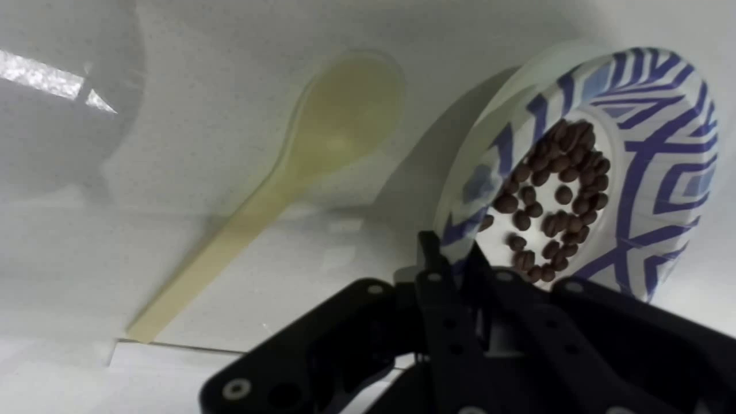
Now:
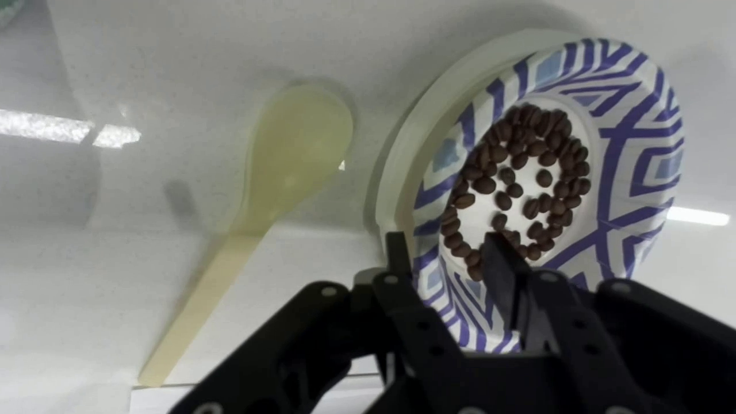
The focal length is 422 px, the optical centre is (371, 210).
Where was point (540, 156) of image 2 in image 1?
[561, 172]
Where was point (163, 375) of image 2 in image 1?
[154, 331]
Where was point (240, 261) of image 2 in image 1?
[262, 222]
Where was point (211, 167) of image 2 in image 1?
[258, 115]
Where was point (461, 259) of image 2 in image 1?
hidden
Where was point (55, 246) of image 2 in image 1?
[73, 167]
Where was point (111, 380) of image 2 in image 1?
[97, 328]
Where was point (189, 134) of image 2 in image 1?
[243, 75]
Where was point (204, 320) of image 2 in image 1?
[211, 278]
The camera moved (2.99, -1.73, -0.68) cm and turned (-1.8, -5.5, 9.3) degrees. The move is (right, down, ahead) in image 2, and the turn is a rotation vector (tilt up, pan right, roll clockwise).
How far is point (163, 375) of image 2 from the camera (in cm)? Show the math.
Same point in image 1: (154, 331)
Lens distortion: small
With the camera's turn undone = (154, 331) rotated by (1.8, 5.5, -9.3) degrees = (224, 341)
Shift in x = 224 - 163 = 61 px
Pixels from centre = 224 - 371 = -147 px
Depth = (focal length * move right - pixels from centre * move ahead) / shift = (422 * 2.99 - (-147) * (-0.68)) / 61 = (1261.78 - 99.96) / 61 = 1161.82 / 61 = 19.0 cm
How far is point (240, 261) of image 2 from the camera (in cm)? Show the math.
Same point in image 1: (262, 222)
Lens distortion: small
With the camera's turn undone = (262, 222) rotated by (1.8, 5.5, -9.3) degrees = (306, 223)
Shift in x = 306 - 240 = 66 px
Pixels from centre = 306 - 371 = -65 px
Depth = (focal length * move right - pixels from centre * move ahead) / shift = (422 * 2.99 - (-65) * (-0.68)) / 66 = (1261.78 - 44.2) / 66 = 1217.58 / 66 = 18.4 cm
